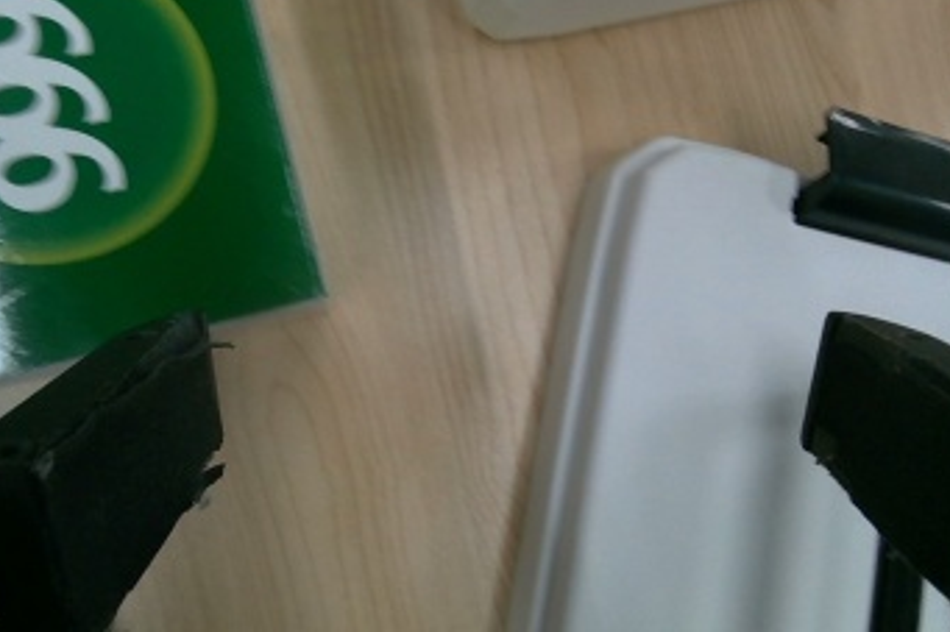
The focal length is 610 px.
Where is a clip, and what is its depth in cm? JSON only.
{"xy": [901, 185], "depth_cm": 17.8}
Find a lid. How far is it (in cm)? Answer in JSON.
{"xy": [722, 424], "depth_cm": 17.3}
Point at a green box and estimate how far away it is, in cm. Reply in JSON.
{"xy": [68, 160], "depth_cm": 9.7}
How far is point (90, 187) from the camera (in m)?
0.10
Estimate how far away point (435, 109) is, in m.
0.19
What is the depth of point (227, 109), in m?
0.10
